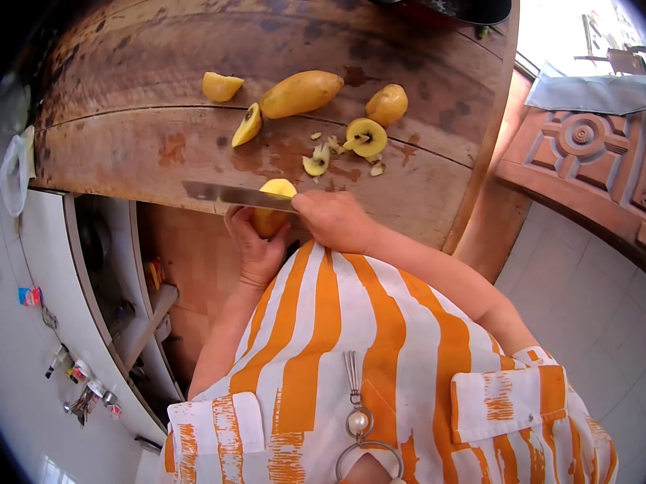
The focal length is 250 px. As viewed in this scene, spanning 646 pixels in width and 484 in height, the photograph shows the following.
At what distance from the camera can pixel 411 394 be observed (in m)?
0.120

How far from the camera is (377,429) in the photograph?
0.109 meters

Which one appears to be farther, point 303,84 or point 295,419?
point 303,84

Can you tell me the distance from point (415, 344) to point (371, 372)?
3.4 cm

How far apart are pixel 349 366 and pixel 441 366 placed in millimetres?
57

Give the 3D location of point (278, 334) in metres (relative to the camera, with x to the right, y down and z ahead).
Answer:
(-0.039, 0.077, 0.196)

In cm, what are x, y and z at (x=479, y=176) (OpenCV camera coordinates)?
(28.9, -12.9, 38.6)

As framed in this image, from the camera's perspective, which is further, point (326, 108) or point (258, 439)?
point (326, 108)

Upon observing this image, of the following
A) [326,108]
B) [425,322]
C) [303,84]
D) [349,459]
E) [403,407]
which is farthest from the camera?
[326,108]

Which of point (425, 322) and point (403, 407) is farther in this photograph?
point (425, 322)

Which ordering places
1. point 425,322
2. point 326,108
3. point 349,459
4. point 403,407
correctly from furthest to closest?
point 326,108, point 425,322, point 403,407, point 349,459

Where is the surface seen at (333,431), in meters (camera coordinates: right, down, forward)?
(0.004, 0.108, 0.111)

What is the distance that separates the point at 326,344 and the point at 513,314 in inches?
9.32

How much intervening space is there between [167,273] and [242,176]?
126.4cm

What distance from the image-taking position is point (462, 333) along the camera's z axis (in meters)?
0.148

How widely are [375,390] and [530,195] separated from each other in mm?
1079

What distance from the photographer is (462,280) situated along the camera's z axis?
0.866 ft

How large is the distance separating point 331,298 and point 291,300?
0.136 ft

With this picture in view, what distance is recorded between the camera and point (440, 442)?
0.085m

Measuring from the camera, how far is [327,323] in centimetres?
19.5

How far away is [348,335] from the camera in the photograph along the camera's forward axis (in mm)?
174

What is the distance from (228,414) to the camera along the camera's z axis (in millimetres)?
120

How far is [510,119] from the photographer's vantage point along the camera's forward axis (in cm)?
92.3
